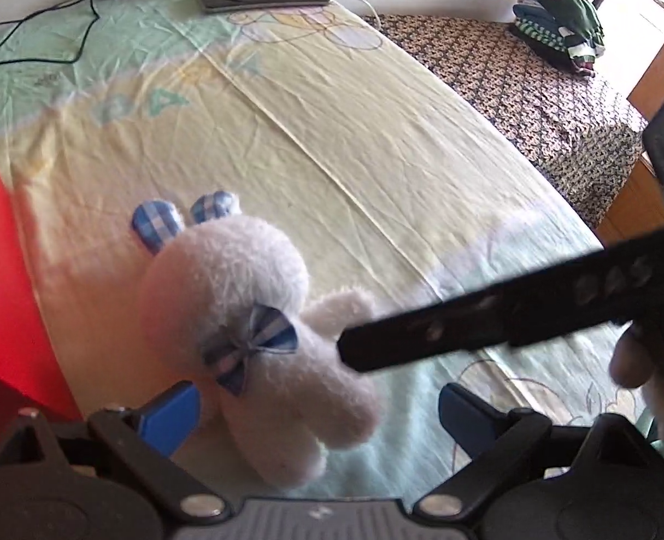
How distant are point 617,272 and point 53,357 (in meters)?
0.246

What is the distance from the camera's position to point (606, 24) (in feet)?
3.563

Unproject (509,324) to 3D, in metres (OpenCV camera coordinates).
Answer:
(0.048, 0.014, 0.101)

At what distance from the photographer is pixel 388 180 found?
29.5 centimetres

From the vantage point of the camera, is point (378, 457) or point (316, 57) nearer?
point (378, 457)

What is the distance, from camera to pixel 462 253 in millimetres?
270

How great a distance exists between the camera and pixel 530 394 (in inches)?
8.84

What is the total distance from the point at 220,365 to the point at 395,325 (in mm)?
75

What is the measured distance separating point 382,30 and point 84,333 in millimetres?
754

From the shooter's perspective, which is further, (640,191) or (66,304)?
(640,191)

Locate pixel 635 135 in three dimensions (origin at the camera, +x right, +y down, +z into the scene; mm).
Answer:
(808, -368, 822)

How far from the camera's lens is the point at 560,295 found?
0.302 feet

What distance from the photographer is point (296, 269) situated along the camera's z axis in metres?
0.174

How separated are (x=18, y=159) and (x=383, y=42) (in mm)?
395

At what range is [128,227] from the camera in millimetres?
235

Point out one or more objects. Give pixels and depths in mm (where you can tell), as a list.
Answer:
- black cable (37,34)
- white plush bunny (256,329): 157 mm

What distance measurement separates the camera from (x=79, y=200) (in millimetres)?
239
